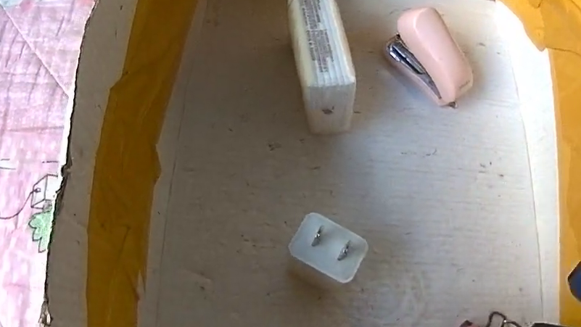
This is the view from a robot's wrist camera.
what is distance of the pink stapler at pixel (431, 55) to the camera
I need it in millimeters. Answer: About 238 mm.
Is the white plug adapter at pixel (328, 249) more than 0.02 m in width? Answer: Yes
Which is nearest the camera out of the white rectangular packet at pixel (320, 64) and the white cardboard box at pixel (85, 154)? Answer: That would be the white cardboard box.
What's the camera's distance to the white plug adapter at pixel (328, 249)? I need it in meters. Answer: It's roughly 0.19 m from the lens.
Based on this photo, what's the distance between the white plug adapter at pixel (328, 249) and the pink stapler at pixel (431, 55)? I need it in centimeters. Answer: I'd say 13 cm.
